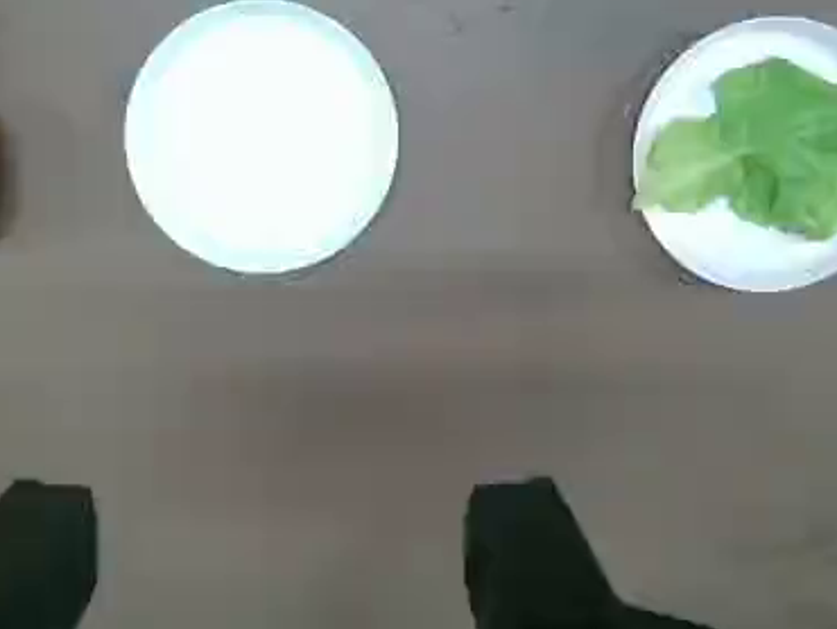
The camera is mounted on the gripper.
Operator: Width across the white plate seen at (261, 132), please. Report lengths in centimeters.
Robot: Roughly 18.4 centimeters.
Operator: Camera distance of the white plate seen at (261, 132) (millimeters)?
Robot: 588 millimeters or so.
